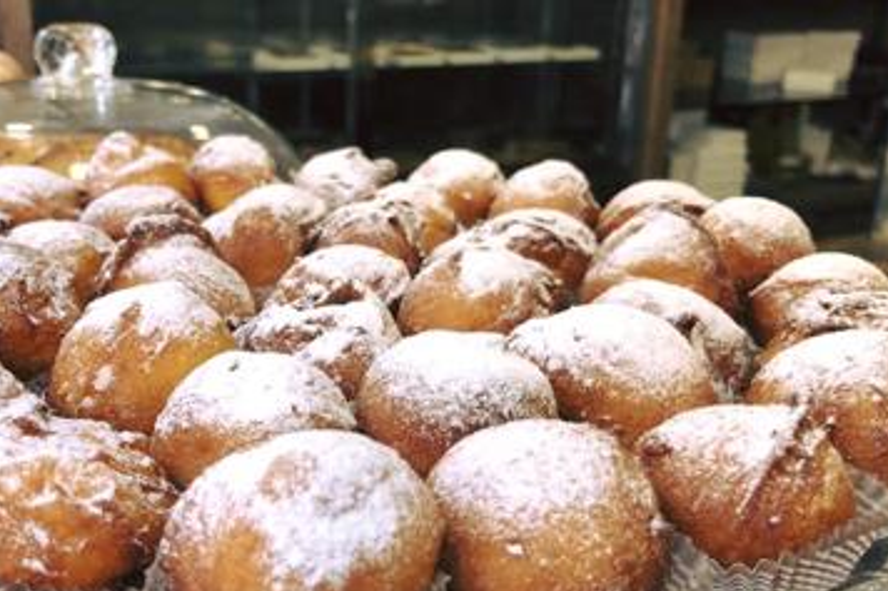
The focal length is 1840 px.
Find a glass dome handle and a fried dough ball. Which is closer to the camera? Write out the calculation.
Glass dome handle: pixel (76, 53), depth ≈ 99.0 cm
Fried dough ball: pixel (303, 542), depth ≈ 49.6 cm
Compare the depths: 49.6 < 99.0
Closer: fried dough ball
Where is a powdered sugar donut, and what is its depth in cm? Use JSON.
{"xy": [36, 499], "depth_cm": 52.0}
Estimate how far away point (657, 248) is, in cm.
66.9
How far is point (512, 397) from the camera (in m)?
0.557
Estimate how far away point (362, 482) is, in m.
0.504
